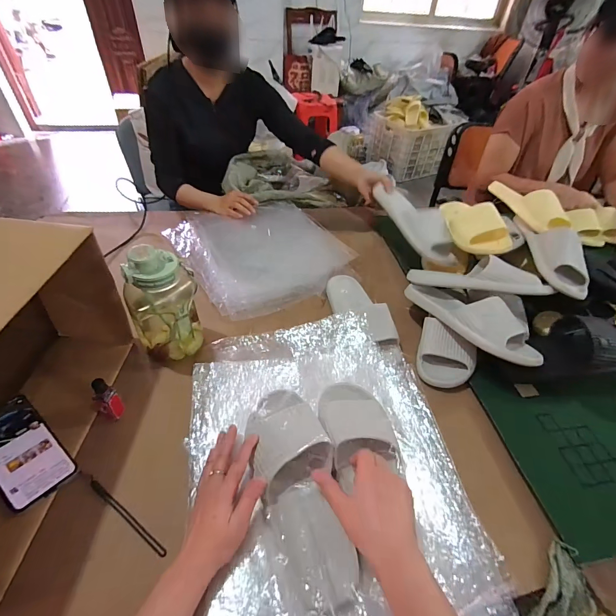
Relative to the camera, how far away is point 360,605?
386 mm

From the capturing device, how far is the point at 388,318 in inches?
27.04

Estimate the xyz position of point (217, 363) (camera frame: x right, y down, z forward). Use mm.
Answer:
(-157, 97, 586)

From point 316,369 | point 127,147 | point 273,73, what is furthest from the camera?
point 273,73

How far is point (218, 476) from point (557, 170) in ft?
4.506

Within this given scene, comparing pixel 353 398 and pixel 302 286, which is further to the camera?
pixel 302 286

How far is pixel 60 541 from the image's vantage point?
1.391ft

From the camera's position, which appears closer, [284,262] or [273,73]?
[284,262]

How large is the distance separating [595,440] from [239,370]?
614 millimetres

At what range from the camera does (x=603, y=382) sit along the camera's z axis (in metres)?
0.600

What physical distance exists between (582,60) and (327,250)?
3.187 ft

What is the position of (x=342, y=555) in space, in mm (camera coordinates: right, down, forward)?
(42, 302, 410)

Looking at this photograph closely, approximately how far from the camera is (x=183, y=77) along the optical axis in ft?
3.118

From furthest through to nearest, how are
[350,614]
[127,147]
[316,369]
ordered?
[127,147], [316,369], [350,614]

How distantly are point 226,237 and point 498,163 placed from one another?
3.191ft

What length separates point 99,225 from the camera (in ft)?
3.181

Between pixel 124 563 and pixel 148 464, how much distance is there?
0.130 m

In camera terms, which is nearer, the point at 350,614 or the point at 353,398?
the point at 350,614

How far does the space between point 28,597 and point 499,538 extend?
603mm

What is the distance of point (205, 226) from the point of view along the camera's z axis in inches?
36.35

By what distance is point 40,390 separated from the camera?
0.528 m

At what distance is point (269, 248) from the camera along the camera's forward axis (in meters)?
0.875

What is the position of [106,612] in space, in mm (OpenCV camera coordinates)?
(-228, 344, 380)
